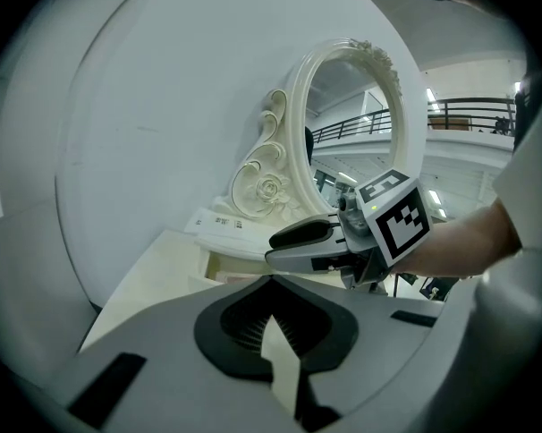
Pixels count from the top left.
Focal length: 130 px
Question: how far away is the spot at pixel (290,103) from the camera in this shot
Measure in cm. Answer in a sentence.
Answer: The z-distance from the camera to the spot at pixel (290,103) is 25.4 cm.

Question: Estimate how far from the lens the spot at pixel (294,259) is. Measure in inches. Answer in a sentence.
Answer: From where the picture was taken, the spot at pixel (294,259) is about 5.9 in away.

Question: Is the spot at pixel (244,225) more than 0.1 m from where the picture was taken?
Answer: yes

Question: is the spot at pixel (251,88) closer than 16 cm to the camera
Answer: no

